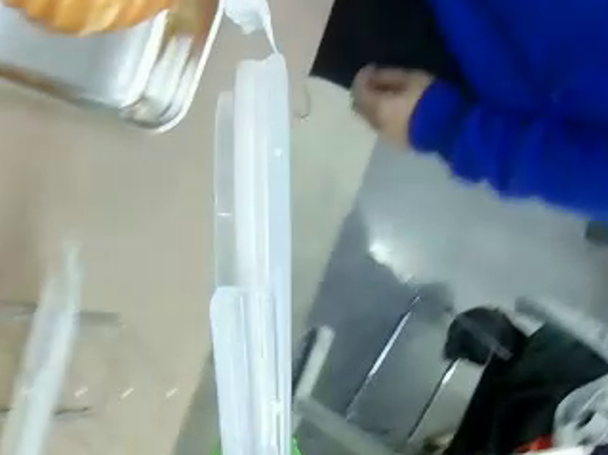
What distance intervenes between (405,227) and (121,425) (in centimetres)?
170.0

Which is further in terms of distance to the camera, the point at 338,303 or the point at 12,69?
the point at 338,303

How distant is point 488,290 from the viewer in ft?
8.743

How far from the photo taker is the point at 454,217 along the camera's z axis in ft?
7.759

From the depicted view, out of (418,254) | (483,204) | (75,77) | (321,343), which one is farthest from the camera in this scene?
(483,204)

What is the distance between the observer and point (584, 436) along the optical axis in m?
1.933

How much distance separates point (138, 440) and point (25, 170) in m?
0.277

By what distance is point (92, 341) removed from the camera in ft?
1.741

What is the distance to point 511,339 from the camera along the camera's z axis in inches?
83.12

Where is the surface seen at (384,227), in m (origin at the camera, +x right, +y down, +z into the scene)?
(0.249, -0.001, 2.128)

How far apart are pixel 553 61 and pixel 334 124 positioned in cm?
134.4

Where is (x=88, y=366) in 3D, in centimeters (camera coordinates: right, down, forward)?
(-17.4, 11.3, 53.3)

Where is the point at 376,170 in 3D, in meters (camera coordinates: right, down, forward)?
(0.216, -0.169, 2.033)

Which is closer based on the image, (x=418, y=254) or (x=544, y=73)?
(x=544, y=73)

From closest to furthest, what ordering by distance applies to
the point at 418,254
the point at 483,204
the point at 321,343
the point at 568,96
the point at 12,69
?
the point at 12,69, the point at 568,96, the point at 321,343, the point at 418,254, the point at 483,204

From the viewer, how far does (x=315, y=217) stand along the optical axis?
75.31 inches

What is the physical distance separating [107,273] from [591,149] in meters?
0.408

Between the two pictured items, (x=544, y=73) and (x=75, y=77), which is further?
(x=544, y=73)

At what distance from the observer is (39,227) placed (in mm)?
473

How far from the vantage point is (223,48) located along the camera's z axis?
53.5 centimetres

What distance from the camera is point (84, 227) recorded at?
0.497 metres

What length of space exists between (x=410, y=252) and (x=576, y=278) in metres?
1.382

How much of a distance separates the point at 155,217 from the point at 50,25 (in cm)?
18.3
